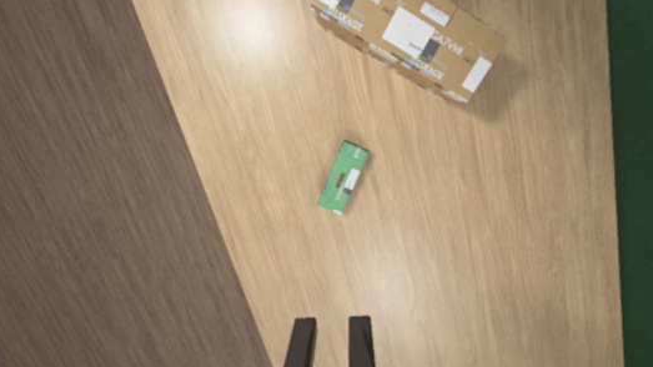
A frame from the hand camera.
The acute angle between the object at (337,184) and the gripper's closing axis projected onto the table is 65°.
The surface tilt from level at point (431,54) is 0°.
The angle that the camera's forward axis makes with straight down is 17°.
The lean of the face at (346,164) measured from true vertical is 90°.
